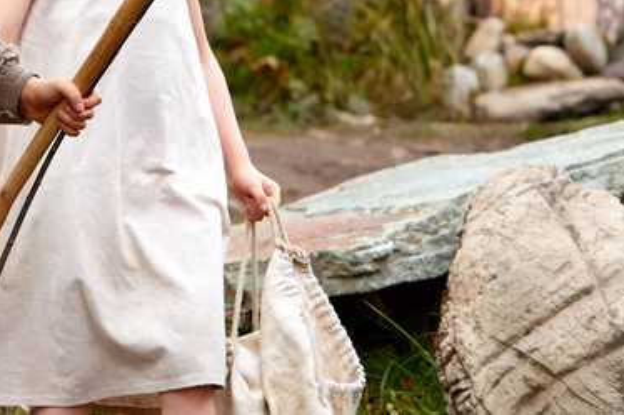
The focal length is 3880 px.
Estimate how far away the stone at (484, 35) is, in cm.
1821.9
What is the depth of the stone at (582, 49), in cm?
1781.2
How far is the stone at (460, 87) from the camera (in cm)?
1775.0
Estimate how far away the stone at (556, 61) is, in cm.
1771.9
